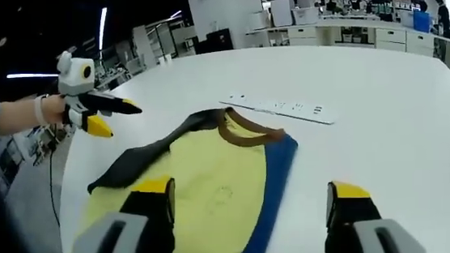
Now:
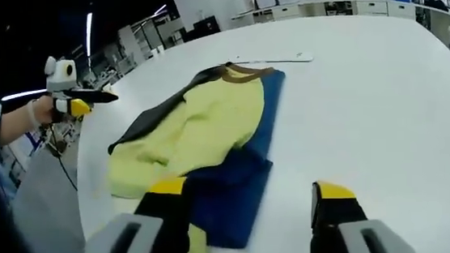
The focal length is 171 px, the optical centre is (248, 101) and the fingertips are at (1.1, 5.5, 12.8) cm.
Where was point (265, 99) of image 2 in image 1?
[267, 182]
